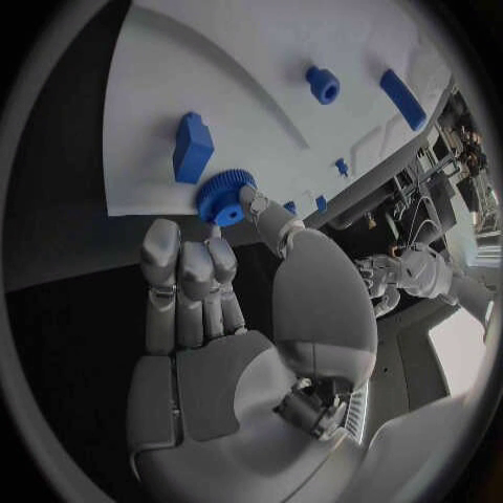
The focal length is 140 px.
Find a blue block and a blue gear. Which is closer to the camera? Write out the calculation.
Blue block: pixel (194, 147), depth ≈ 5.1 cm
Blue gear: pixel (217, 201), depth ≈ 11.6 cm
Comparison: 5.1 < 11.6
Closer: blue block
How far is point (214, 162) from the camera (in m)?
0.096
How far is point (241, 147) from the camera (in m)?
0.093
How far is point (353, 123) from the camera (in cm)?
9.5
